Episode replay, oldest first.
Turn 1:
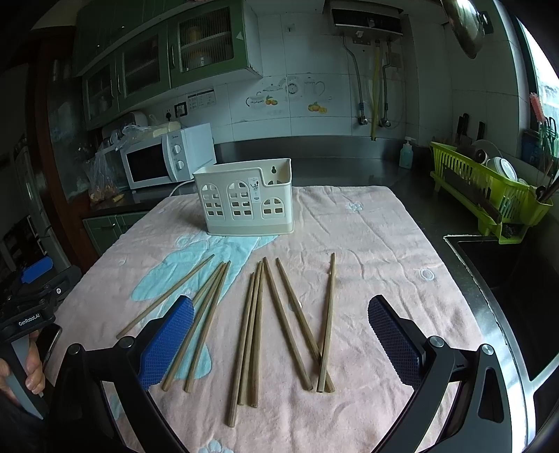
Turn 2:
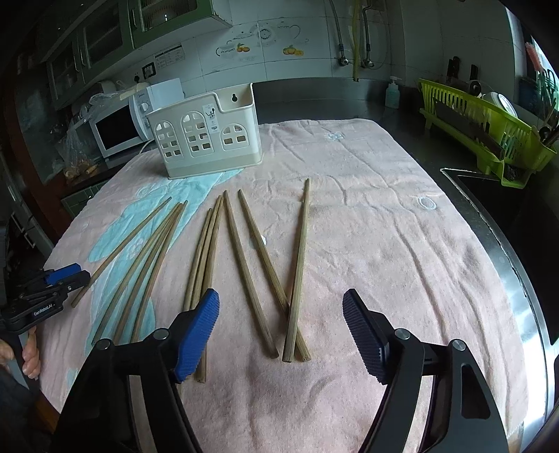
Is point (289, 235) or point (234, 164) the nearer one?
point (289, 235)

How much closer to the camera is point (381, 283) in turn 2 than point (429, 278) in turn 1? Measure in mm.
116

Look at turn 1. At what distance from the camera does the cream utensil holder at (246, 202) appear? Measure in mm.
413

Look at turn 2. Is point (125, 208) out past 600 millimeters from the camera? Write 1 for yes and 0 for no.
0

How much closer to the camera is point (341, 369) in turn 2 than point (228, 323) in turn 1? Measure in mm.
144

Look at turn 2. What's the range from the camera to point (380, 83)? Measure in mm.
812

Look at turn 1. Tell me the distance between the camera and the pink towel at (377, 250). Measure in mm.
366

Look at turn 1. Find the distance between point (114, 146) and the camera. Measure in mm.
907

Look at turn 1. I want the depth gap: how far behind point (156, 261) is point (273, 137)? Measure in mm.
708

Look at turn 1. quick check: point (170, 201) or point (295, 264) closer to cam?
point (295, 264)

